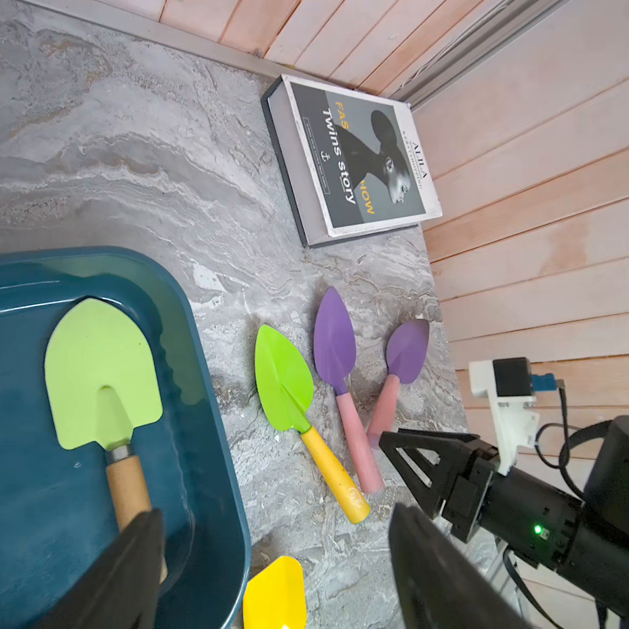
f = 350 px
Q1. Is the pale green shovel seen at (102, 375) located on the left relative to the gripper in this image? Yes or no?
A1. yes

Q2. At what distance from the camera does the pale green shovel seen at (102, 375) appear? Answer in cm.
A2. roughly 25.8 cm

